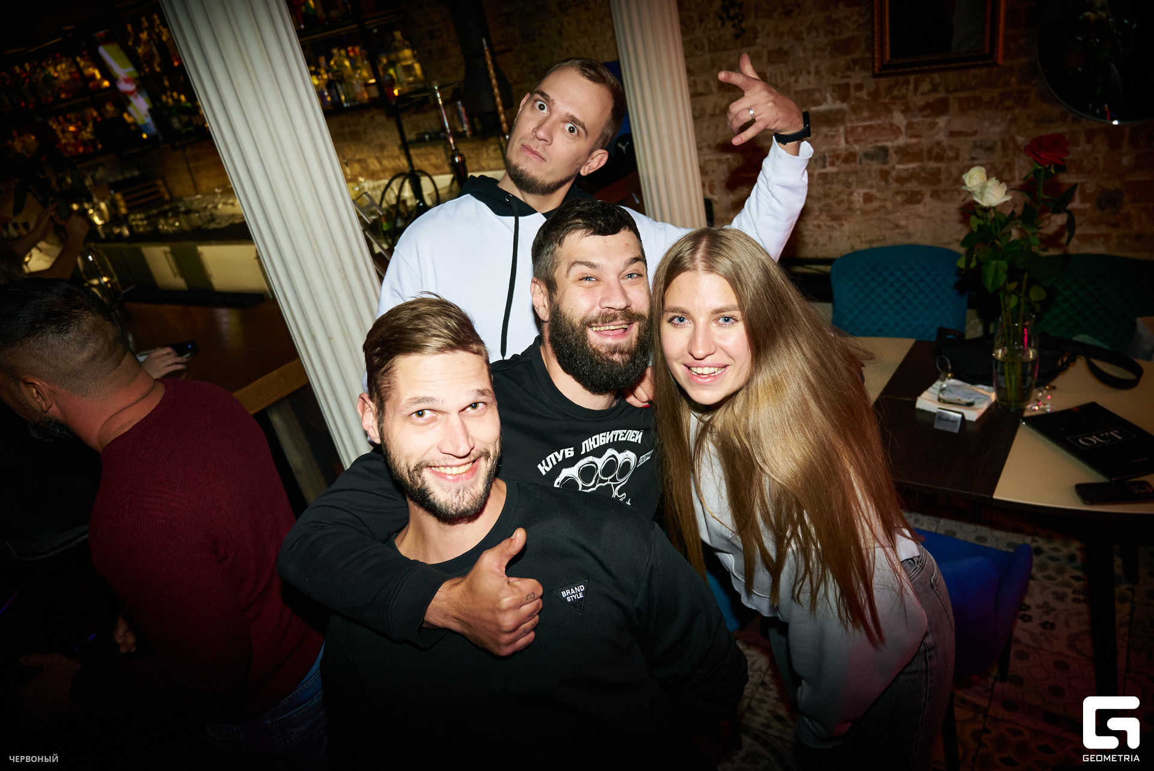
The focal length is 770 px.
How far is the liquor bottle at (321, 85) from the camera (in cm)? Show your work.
Endpoints: (313, 66), (328, 110)
Actual size ≈ 28.2 cm
Size in pixels = sqrt((328 - 313)^2 + (110 - 66)^2) = 46 px
Distance = focal length * actual size / size in pixels = 770 * 28.2 / 46 = 472.0 cm
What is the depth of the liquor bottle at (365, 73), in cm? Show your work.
Endpoints: (356, 46), (374, 99)
Actual size ≈ 32.2 cm
Size in pixels = sqrt((374 - 356)^2 + (99 - 46)^2) = 56 px
Distance = focal length * actual size / size in pixels = 770 * 32.2 / 56 = 442.8 cm
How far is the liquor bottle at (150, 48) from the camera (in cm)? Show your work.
Endpoints: (141, 18), (160, 71)
Actual size ≈ 40.8 cm
Size in pixels = sqrt((160 - 141)^2 + (71 - 18)^2) = 56 px
Distance = focal length * actual size / size in pixels = 770 * 40.8 / 56 = 561.0 cm
